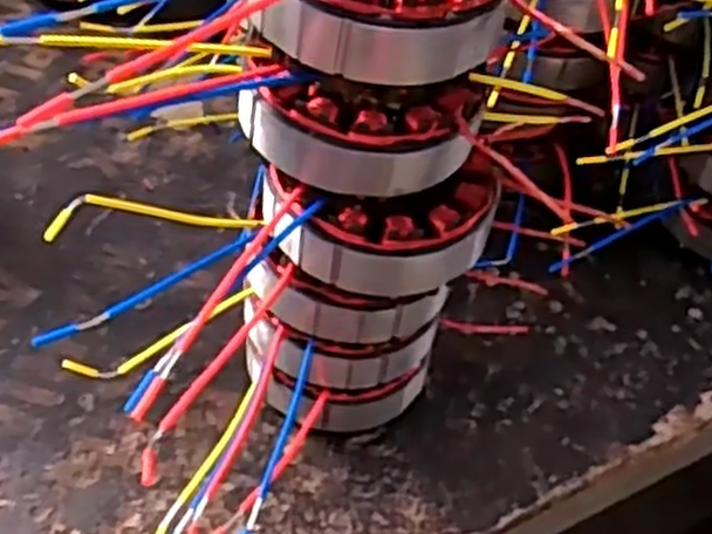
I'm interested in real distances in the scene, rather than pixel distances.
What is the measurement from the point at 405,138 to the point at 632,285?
269 millimetres

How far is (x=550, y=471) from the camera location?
435mm

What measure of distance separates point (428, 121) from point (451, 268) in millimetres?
65

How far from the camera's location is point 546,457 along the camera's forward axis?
440mm

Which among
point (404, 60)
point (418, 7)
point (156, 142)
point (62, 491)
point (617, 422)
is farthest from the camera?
point (156, 142)

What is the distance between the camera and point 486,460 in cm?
43.7

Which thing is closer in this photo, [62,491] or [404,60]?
[404,60]

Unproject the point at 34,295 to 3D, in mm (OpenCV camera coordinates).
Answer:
(-168, 15, 475)

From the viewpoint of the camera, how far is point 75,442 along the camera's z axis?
422mm

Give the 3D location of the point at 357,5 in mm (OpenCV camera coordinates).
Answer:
(1, -79, 272)

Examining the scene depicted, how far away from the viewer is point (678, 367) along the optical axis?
0.481m

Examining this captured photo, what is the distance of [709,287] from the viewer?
0.522 metres

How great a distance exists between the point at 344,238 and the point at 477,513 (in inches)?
6.50

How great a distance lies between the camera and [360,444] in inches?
17.13

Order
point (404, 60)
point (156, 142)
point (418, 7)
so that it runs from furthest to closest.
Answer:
point (156, 142), point (404, 60), point (418, 7)

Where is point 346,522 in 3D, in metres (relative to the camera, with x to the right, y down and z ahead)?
(-0.005, 0.111, 0.409)

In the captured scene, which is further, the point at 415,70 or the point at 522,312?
the point at 522,312

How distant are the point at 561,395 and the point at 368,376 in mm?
119

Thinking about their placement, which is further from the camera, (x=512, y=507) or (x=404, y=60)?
(x=512, y=507)

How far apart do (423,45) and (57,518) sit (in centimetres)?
25.5

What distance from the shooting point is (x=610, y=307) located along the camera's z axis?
1.669 feet

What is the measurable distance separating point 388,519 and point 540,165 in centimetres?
22.9

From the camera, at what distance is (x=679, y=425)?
0.458m
